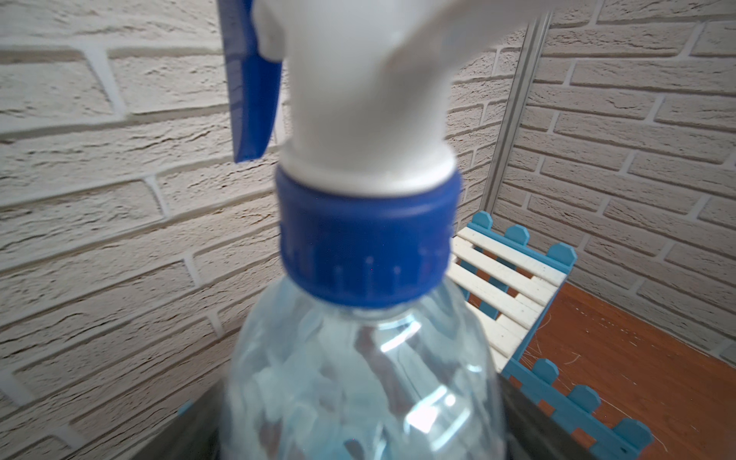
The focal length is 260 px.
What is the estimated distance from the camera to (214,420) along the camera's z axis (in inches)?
2.97

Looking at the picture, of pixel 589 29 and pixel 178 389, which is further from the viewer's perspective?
pixel 589 29

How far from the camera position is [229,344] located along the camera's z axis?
0.382 metres

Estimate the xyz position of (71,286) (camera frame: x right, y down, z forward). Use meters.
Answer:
(-0.274, 0.043, 0.243)

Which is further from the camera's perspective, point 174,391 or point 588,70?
point 588,70

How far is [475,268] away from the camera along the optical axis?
0.239 meters

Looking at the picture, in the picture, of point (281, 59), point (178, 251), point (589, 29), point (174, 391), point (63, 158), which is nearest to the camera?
point (281, 59)

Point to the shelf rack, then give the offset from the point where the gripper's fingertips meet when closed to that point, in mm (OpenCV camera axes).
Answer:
(506, 279), offset (120, -17, 119)

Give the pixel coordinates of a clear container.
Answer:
[358, 379]

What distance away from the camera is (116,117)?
0.218 metres

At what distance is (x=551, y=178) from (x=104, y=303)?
0.823 m

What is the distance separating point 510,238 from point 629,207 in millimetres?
481

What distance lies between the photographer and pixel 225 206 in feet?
0.997

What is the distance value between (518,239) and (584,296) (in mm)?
486

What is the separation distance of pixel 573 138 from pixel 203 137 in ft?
2.290

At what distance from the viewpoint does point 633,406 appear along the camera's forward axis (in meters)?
0.405

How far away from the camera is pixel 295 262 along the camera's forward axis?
0.052 m

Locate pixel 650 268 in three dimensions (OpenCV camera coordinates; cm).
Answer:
(59.6, 6.0, 53.3)

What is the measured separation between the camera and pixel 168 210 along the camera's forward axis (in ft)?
0.884
